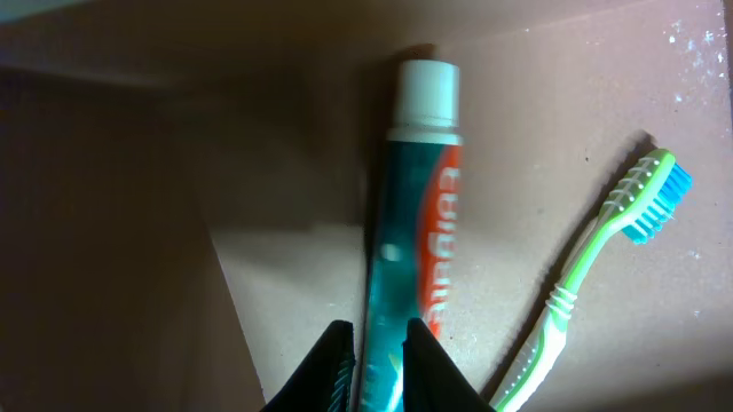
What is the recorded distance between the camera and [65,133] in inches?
4.56

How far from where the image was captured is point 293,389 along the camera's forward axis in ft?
0.199

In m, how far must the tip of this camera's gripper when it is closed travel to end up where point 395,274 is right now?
0.021

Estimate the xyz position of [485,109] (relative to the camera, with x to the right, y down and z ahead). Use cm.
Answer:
(3.8, -3.2, 12.4)

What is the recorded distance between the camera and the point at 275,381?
13.3 centimetres

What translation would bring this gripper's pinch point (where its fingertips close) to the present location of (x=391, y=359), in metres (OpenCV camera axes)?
(0.007, 0.013, 0.018)

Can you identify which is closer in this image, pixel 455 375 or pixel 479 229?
pixel 455 375

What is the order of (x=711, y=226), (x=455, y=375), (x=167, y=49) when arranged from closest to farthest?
(x=455, y=375)
(x=167, y=49)
(x=711, y=226)

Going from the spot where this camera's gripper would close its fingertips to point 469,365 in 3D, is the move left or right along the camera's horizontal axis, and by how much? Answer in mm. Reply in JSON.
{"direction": "right", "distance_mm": 38}

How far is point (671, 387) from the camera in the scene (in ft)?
0.481

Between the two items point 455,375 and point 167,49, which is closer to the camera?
point 455,375

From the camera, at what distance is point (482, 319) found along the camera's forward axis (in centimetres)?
13.6

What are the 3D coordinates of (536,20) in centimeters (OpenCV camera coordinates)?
(5.4, -6.0, 11.9)

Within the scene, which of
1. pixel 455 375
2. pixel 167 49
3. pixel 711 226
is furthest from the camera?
pixel 711 226

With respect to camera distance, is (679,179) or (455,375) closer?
(455,375)

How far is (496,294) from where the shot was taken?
0.442 ft

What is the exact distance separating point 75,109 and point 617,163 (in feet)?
0.594

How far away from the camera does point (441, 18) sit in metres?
0.117

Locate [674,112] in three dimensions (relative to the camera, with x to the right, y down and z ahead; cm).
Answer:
(10.6, -3.3, 12.8)

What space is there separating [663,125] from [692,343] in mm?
87

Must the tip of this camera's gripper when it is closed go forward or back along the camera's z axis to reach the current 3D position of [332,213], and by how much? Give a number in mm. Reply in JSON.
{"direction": "forward", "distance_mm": 30}

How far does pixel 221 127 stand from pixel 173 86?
0.019 m

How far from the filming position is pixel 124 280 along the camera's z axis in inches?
4.89

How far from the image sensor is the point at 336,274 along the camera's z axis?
0.129 metres

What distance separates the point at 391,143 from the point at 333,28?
4.2cm

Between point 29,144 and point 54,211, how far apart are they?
0.071ft
